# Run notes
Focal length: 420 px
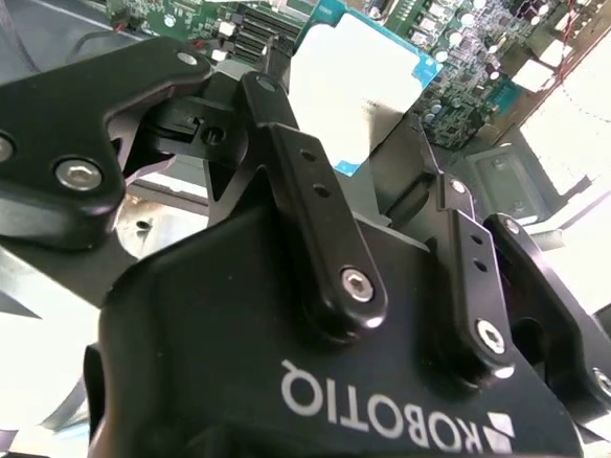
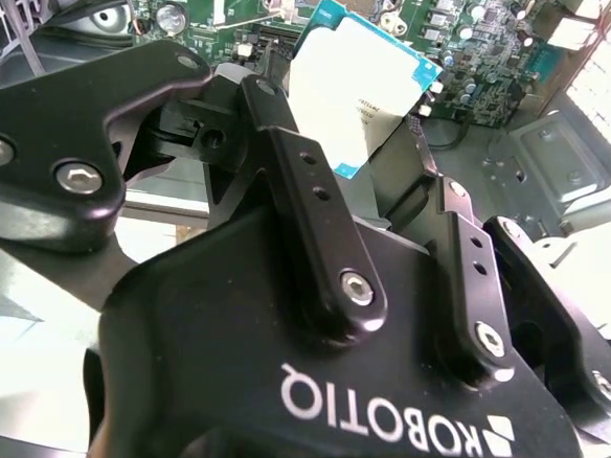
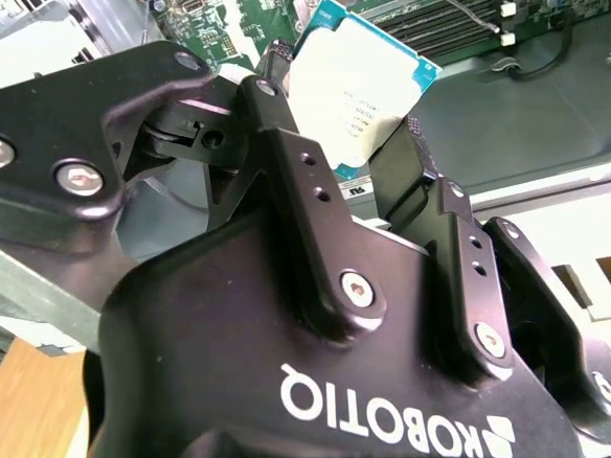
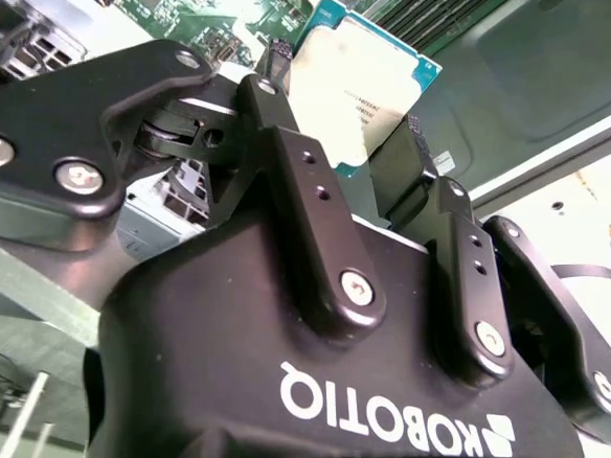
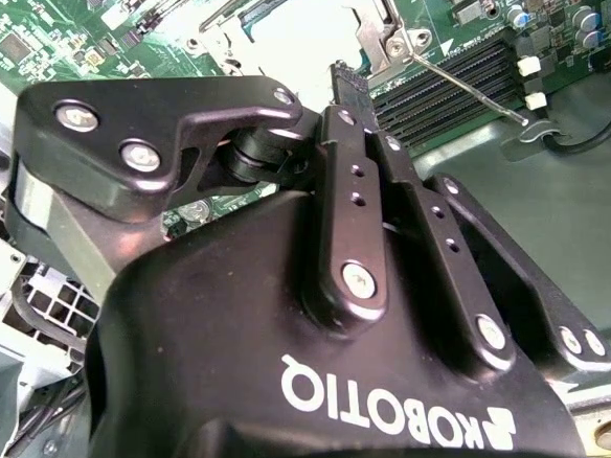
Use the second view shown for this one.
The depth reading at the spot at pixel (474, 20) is 28.7 centimetres.
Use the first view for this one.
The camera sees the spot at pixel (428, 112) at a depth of 34.1 centimetres.
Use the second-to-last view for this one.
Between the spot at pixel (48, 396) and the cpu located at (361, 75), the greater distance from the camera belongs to the spot at pixel (48, 396).
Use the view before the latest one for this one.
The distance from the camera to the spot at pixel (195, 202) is 33.9 centimetres.
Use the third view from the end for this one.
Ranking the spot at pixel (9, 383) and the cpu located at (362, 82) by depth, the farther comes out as the spot at pixel (9, 383).
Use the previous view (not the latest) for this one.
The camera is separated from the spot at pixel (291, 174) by 7.5 centimetres.
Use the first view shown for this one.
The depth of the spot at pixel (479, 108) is 33.7 centimetres.
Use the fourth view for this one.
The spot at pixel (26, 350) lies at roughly 262.0 centimetres from the camera.
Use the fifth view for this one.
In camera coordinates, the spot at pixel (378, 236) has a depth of 7.4 centimetres.
